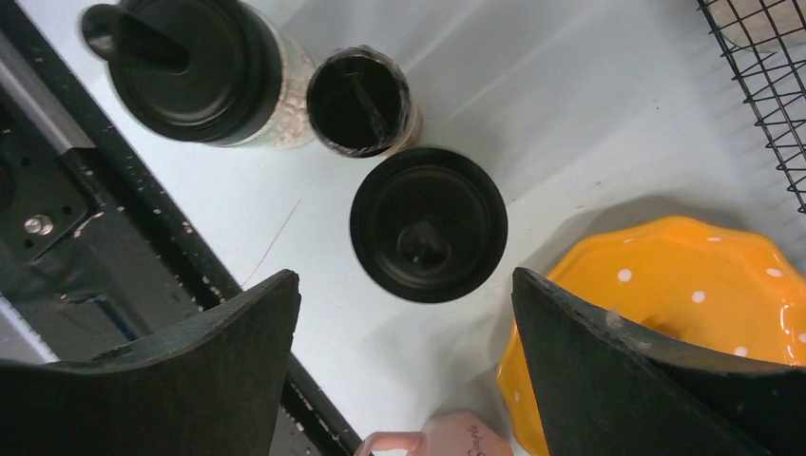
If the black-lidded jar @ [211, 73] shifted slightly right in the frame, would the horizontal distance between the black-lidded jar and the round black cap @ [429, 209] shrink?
yes
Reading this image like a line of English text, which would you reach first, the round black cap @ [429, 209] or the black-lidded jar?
the black-lidded jar
